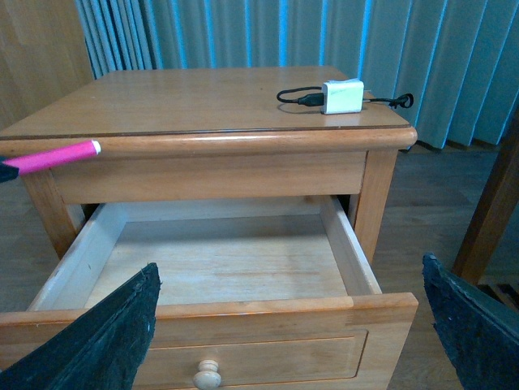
1. From the camera's view, does putting your hand on the right side of the marker at [53, 157] and pushing move the marker at [53, 157] toward the white charger block at [343, 97]?
no
2. If you number the objects in this photo along a horizontal line so that the white charger block at [343, 97] gets a larger number than the marker at [53, 157], do you start counting from the left or right?
left
